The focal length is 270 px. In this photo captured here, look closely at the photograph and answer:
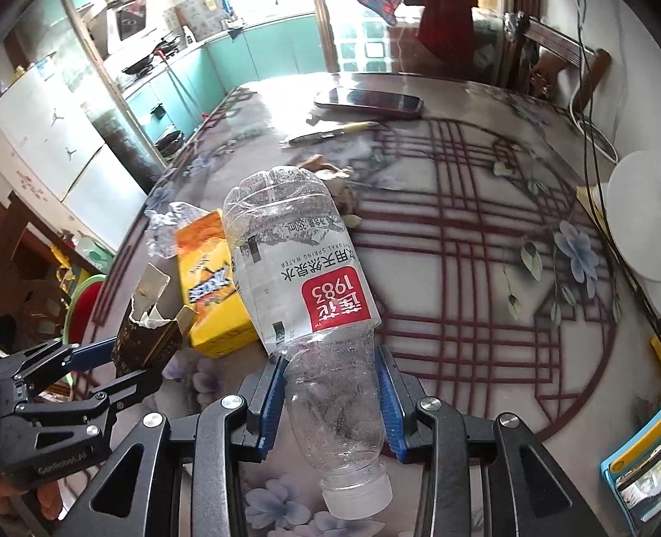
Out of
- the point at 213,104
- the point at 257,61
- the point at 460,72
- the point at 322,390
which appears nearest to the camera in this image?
the point at 322,390

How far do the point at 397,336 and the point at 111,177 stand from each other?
191.9 cm

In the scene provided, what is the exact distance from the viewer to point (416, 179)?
0.28 meters

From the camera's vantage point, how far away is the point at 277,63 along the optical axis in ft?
6.50

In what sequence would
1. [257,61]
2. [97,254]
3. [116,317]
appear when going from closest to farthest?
1. [116,317]
2. [97,254]
3. [257,61]

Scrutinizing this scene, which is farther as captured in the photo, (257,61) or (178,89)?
(257,61)

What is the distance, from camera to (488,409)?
6.35 inches

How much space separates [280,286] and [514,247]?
23.8cm

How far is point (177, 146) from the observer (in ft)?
5.17

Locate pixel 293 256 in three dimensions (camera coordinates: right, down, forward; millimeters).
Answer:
(-15, -5, 111)

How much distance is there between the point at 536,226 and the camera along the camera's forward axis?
0.23 metres

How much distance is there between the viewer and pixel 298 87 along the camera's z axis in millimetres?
467

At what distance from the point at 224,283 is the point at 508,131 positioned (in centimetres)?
45.1

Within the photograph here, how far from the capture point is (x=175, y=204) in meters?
0.26

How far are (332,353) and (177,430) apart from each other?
62 mm

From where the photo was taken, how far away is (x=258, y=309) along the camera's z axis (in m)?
0.11

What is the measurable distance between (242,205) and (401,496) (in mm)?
218

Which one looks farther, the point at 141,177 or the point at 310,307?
the point at 141,177

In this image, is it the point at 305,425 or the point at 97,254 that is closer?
the point at 305,425

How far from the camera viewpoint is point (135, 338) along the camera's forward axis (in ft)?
0.44

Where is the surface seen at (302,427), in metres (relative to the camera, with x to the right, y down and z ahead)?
(-0.011, 0.063, 0.094)

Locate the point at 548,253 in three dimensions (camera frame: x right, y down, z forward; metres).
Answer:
(0.228, -0.019, 0.215)

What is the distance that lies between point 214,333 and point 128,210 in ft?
6.09
